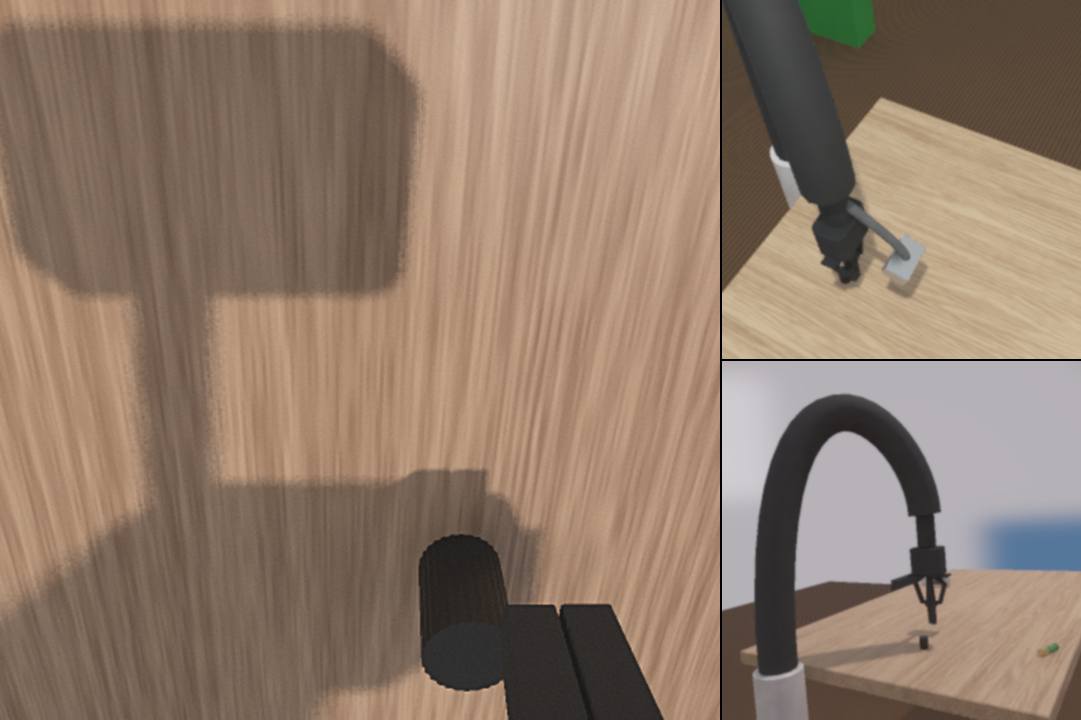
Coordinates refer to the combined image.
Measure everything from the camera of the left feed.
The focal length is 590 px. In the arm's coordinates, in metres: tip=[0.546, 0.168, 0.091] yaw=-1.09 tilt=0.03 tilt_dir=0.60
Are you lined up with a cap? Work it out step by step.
Cap: pixel (461, 612)
Spot straight below the gripper: (505, 457)
Gap right in the image ≈ -0.011 m
Gap up in the image ≈ -0.021 m
Image right, in the arm's axes = (cos(yaw), sin(yaw)) = (cos(-1.09), sin(-1.09)) = (0.462, -0.887)
Image up, in the arm's axes = (-sin(yaw), cos(yaw)) = (0.887, 0.462)
Move = gap right * image right + gap up * image up = -0.011 * (0.462, -0.887) + (-0.021) * (0.887, 0.462) = (-0.024, 0.000) m
Goal = tip + move = (0.546, 0.168) + (-0.024, 0.000) = (0.522, 0.168) m
Length of the move = sqrt((-0.024)^2 + 0.000^2) = 0.024 m
Lined up (within 0.02 m)? 0.024 >= 0.02, so no
